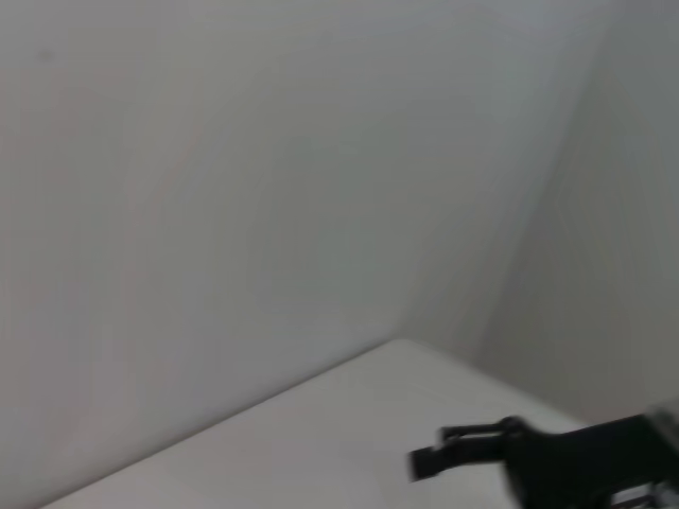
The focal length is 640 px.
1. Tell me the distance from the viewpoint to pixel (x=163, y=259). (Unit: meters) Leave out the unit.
0.469
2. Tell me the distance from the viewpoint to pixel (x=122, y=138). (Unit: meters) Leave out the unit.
0.399
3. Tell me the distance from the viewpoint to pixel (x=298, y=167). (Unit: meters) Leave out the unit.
0.535
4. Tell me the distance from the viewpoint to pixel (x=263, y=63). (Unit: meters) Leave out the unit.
0.456
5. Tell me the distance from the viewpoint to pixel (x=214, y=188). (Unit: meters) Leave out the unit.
0.475
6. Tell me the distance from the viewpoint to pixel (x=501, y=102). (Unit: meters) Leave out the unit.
0.737
